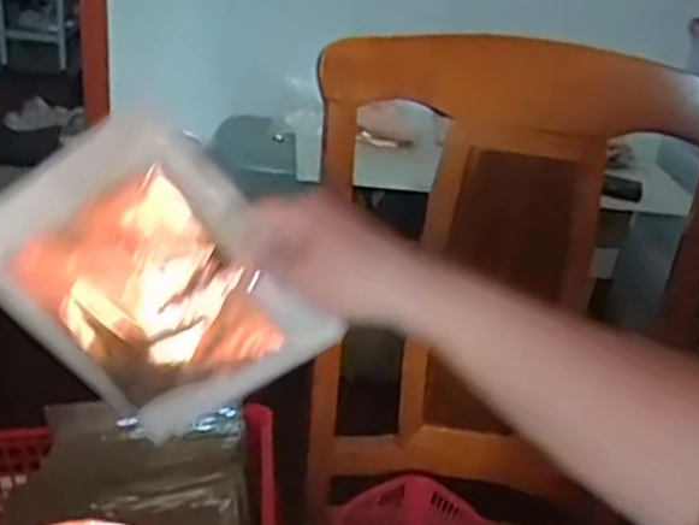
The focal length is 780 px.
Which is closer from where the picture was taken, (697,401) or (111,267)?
(697,401)

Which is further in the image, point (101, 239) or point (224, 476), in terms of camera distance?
point (224, 476)

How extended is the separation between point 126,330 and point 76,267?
0.052 metres

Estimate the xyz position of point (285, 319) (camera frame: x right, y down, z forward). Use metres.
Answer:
(-0.041, 0.037, 0.502)

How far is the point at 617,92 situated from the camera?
0.809 m

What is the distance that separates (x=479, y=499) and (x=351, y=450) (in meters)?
0.164

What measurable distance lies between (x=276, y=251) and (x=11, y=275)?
0.175 m

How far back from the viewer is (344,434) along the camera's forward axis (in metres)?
0.936

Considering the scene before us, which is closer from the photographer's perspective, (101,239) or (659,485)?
(659,485)

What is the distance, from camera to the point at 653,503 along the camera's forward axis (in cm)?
40.3

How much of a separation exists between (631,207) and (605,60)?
1.198 meters

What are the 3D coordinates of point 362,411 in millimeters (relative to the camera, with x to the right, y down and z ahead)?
(16, 179, 938)

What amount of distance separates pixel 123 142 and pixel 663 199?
1782 mm

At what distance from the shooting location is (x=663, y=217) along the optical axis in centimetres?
204.7

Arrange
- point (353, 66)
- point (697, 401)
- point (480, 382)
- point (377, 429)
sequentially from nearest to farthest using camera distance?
point (697, 401) → point (480, 382) → point (353, 66) → point (377, 429)

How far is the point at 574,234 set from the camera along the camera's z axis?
1.075 m

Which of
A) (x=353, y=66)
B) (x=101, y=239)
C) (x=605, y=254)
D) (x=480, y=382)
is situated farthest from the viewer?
(x=605, y=254)

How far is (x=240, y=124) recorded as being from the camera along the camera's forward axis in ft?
6.278

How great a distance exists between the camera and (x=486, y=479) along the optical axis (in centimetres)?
93.9

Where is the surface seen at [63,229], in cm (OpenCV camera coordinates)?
(-18.0, -2.1, 48.4)

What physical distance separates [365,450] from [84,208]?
1.837 ft

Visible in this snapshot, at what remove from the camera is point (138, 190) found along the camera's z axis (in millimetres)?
469

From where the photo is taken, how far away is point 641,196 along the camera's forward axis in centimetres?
193.6
